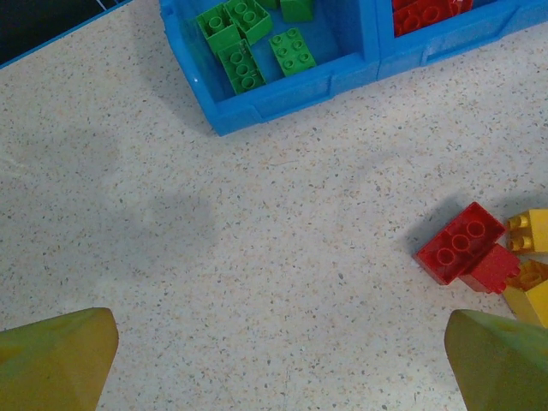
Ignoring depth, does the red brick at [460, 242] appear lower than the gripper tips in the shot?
no

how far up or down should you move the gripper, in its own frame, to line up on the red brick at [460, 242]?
down: 0.07 m

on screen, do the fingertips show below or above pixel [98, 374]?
above

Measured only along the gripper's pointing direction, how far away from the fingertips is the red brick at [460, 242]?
about 0.15 m

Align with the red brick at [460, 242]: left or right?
right

